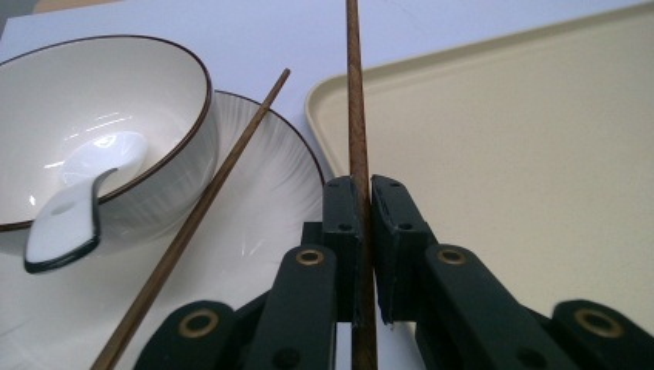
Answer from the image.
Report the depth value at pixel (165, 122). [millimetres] 187 millimetres
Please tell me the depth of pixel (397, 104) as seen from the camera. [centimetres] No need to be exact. 24 centimetres
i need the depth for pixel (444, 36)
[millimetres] 295 millimetres
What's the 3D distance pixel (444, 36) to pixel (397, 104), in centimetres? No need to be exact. 11 centimetres
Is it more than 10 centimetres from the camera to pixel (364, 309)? no
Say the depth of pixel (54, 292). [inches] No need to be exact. 6 inches
